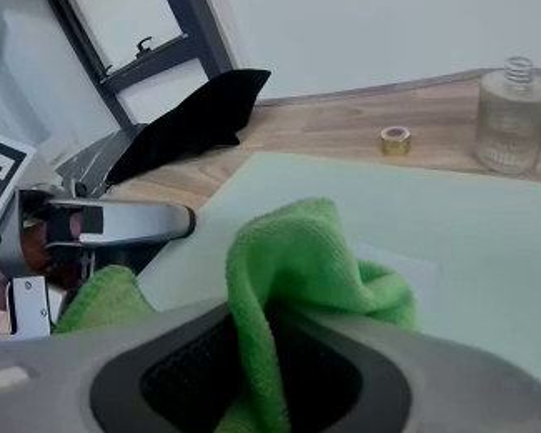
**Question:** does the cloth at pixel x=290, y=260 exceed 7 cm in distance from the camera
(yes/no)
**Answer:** Yes.

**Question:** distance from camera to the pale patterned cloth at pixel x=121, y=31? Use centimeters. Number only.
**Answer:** Not found.

